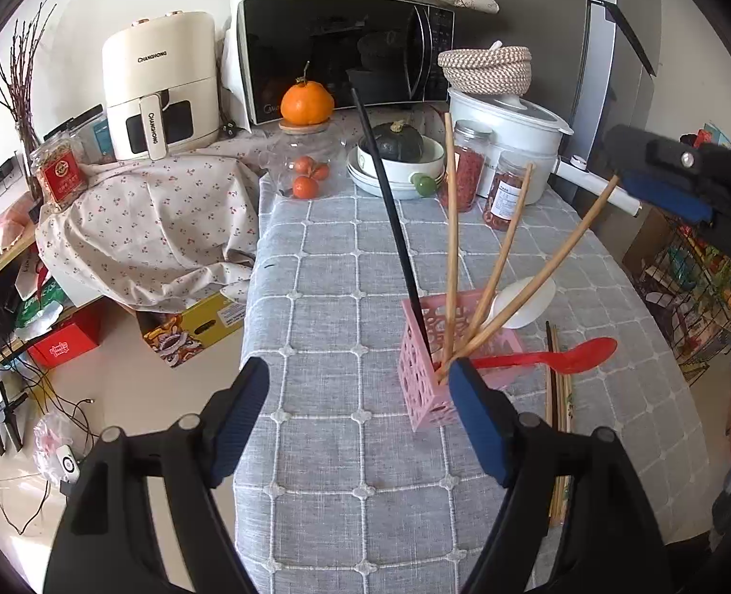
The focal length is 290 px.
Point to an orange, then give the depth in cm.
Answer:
(307,102), 34.6 cm

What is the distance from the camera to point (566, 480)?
18.6 centimetres

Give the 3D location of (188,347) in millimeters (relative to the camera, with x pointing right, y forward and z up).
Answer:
(-401, 576, -119)

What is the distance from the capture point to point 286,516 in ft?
0.591

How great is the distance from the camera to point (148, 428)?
0.475 meters

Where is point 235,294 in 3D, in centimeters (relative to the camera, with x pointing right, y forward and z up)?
(-27.6, 58.2, 0.4)

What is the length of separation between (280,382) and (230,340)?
450mm

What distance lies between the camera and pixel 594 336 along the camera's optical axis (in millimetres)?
298

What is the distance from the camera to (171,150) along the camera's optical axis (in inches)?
15.59

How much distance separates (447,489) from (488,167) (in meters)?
0.452

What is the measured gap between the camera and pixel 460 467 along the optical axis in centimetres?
21.3

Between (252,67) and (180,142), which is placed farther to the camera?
(180,142)

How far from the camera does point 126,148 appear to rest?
350mm

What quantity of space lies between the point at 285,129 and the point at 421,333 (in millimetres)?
371

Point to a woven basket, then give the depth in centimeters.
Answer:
(485, 69), 33.4 centimeters

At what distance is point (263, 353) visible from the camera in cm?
28.2

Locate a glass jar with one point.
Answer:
(304, 162)

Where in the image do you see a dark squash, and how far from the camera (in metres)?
(400, 140), 0.417 metres

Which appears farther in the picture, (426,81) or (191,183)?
(426,81)

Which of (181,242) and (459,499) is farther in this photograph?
(181,242)

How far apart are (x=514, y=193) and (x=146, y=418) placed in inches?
33.12

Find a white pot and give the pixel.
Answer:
(509, 128)

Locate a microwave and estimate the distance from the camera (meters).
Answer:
(342, 52), 0.390 meters
